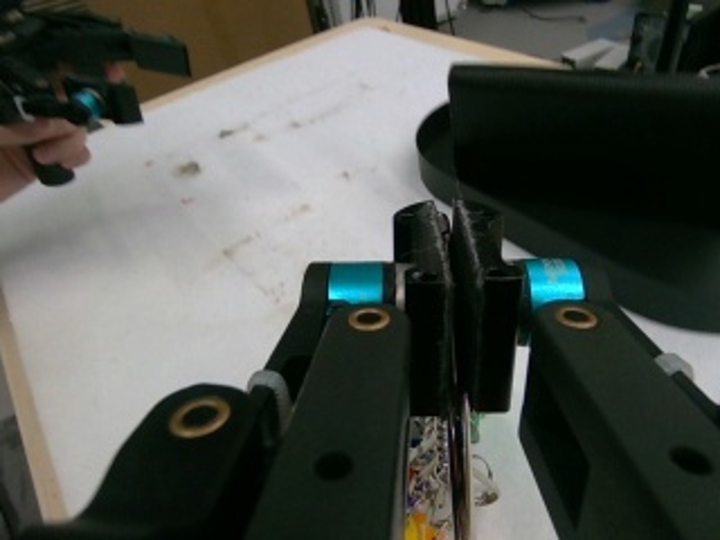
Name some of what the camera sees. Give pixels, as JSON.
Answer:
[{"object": "ring", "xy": [455, 338]}]

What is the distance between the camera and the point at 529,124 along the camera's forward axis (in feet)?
1.002

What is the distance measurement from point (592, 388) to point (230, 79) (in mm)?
653

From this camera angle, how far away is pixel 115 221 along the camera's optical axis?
0.427m

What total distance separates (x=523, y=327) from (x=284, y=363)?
0.139ft

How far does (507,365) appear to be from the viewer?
8.7 centimetres

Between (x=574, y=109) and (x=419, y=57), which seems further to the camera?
(x=419, y=57)

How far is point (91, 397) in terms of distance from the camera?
292 mm

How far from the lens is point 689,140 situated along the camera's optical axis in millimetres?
264

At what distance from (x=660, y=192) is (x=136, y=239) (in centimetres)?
38.2

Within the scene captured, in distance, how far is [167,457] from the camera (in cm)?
5.4

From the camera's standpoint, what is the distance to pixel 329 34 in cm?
73.1

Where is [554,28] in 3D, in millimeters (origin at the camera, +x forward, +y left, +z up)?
(2315, -958, 1192)

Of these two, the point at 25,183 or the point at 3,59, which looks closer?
the point at 3,59

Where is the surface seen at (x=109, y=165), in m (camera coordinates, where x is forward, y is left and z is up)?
(0.507, 0.247, 0.104)

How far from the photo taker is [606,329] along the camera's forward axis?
0.069 meters

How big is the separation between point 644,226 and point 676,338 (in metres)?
0.093

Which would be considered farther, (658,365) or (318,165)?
(318,165)
